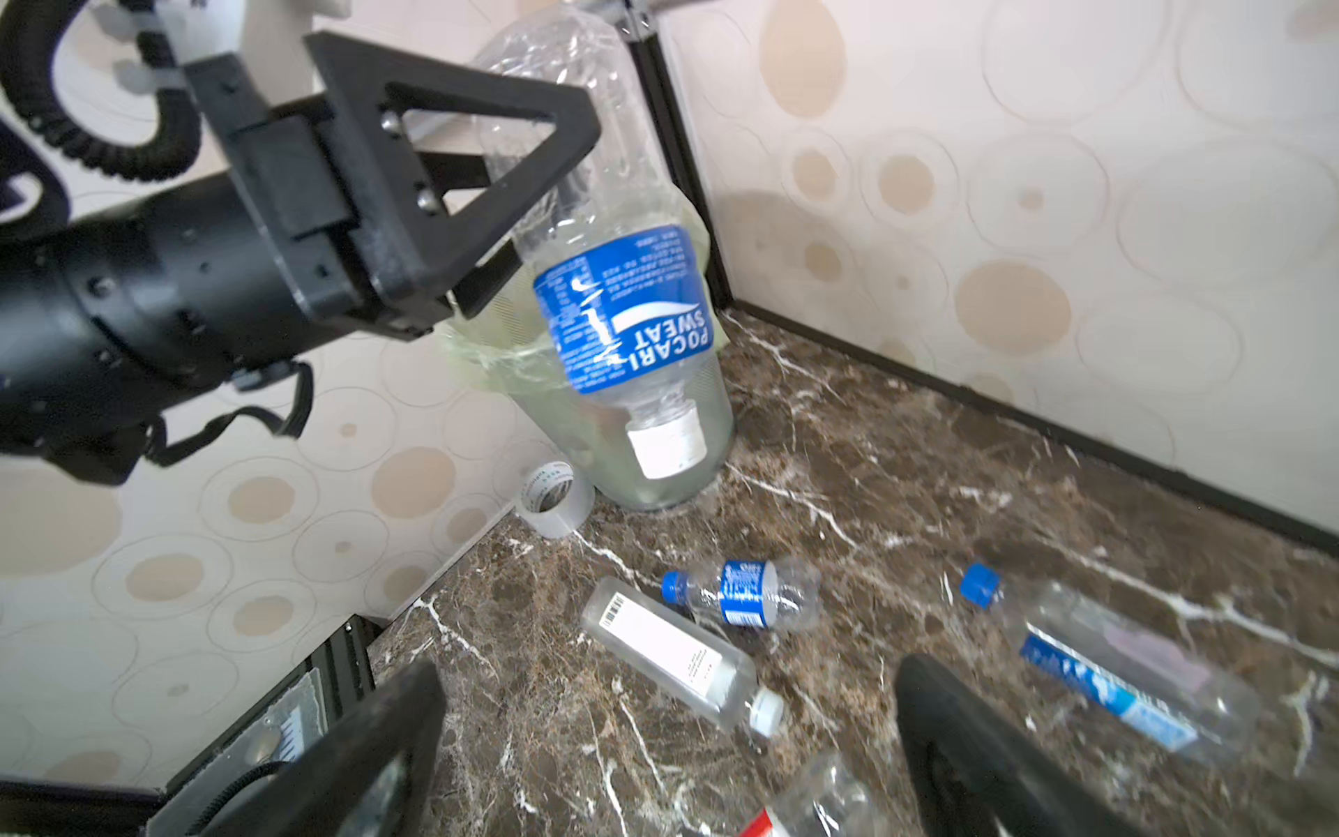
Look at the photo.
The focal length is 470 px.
If someone dragged the blue-labelled bottle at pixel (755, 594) to the blue label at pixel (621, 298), would that drag bring the object closer to the camera or farther from it?
Answer:
Closer
Down or up: in the picture, where is the blue label compared with the blue-labelled bottle?
Answer:
Up
For grasp planning: is the width of the blue label more than 3 centimeters? Return a boolean.
Answer:
True
